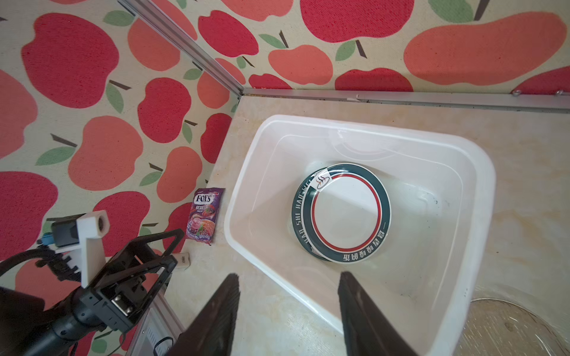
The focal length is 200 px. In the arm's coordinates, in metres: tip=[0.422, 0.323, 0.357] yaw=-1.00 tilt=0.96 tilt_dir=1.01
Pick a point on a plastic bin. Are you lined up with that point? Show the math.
Plastic bin: at (434, 171)
Going straight down, the gripper lands at: (382, 259)
Gap right in the image ≈ 0.099 m
Gap up in the image ≈ 0.113 m
Image right, in the arm's axes = (cos(yaw), sin(yaw)) = (cos(-1.00), sin(-1.00)) = (0.540, -0.841)
Image up, in the arm's axes = (-sin(yaw), cos(yaw)) = (0.841, 0.540)
Move = gap right * image right + gap up * image up = 0.099 * (0.540, -0.841) + 0.113 * (0.841, 0.540) = (0.148, -0.022) m
Target = tip + move = (0.422, 0.323) + (0.148, -0.022) = (0.570, 0.301) m
Length of the move = sqrt(0.148^2 + (-0.022)^2) = 0.150 m
Lined up (within 0.02 m)? 0.150 >= 0.02, so no
